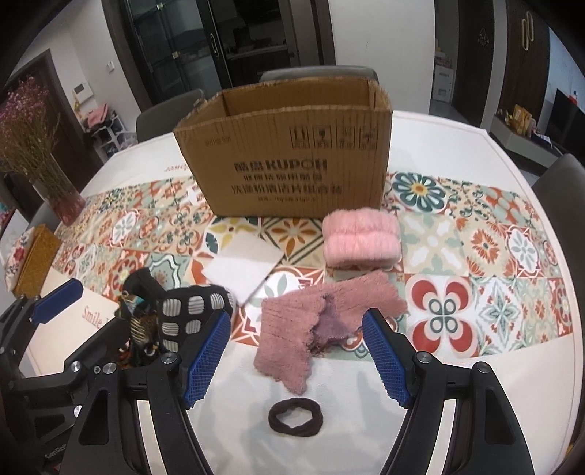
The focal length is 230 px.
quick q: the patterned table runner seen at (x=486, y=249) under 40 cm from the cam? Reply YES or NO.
YES
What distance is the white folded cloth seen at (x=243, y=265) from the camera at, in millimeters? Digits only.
264
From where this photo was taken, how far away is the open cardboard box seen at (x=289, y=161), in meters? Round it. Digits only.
0.22
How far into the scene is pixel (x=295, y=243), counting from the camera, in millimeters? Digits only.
278
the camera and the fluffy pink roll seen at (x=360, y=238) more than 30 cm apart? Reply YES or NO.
NO
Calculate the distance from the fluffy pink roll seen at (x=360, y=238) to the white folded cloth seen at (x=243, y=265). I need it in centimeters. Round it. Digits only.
14
